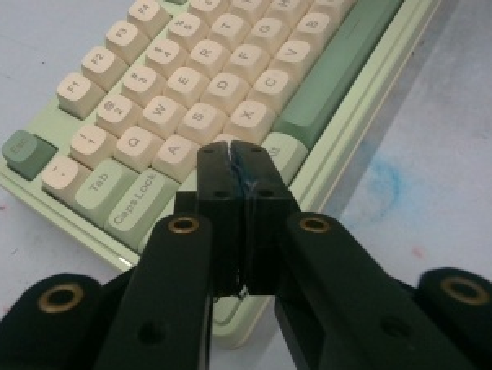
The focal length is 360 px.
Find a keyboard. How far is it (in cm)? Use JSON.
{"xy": [269, 74], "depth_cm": 15.4}
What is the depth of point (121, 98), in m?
0.16
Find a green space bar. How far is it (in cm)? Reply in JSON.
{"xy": [302, 121], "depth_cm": 14.0}
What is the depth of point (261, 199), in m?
0.08
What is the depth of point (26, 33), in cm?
27.4
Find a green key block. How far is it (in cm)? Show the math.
Position in the image: (28, 152)
Opposite edges: (13, 170), (37, 137)
Size in the image = √((37 − 13)² + (170 − 137)²) = 41 px
Real size ≈ 1.8 cm
Distance = focal length × real size / size in the image = 360 × 1.8 / 41 = 15.8 cm
